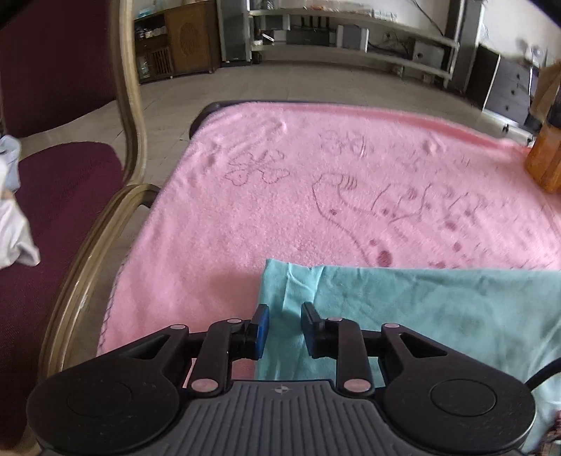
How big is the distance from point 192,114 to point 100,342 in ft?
4.252

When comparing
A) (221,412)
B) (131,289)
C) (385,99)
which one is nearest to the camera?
(221,412)

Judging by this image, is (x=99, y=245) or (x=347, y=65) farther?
(x=347, y=65)

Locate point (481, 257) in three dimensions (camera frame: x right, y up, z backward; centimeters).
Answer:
(19.3, -0.9, -19.9)

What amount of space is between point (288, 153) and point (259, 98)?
1.188 metres

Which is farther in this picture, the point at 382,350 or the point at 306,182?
the point at 306,182

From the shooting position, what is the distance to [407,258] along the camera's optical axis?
0.200 metres

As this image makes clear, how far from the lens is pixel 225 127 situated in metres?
0.326

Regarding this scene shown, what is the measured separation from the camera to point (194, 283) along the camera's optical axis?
7.42 inches

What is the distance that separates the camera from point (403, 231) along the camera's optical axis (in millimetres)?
217

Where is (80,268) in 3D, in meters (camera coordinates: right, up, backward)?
(-0.173, -0.018, -0.175)

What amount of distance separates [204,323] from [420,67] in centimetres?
226.2

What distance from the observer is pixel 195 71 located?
1.612 meters

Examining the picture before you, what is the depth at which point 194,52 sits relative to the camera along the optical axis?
58.41 inches

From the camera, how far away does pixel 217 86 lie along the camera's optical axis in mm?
1409

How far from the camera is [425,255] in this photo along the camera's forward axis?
201mm

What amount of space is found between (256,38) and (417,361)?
2.241m

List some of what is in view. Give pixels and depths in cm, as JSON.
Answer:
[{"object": "teal garment", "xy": [421, 309], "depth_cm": 16.9}, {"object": "pink blanket", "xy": [281, 196], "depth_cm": 24.2}, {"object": "maroon chair", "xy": [63, 196], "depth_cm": 18.2}]
